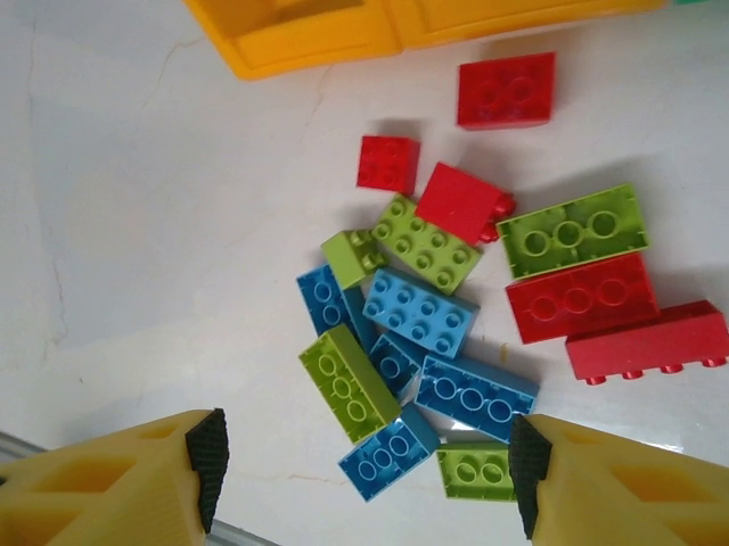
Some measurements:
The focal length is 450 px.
Rotate the picture so its right edge becomes the top. Is the blue lego @ <408, 440> now above or below the green lego @ <598, 226>? Return JSON.
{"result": "below"}
Reading the photo row by row from the top, which of the green lego @ <598, 226> or the blue lego @ <408, 440> would you reach first? Return JSON.
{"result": "the green lego"}
If a robot asked for the rightmost of the blue lego @ <408, 440> and the green lego @ <598, 226> picked the blue lego @ <408, 440>, did it make a mistake? Return JSON.
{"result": "yes"}
Printing this photo line by line beginning at the top, would the green lego @ <598, 226> start printing later than the blue lego @ <408, 440>? Return JSON.
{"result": "no"}
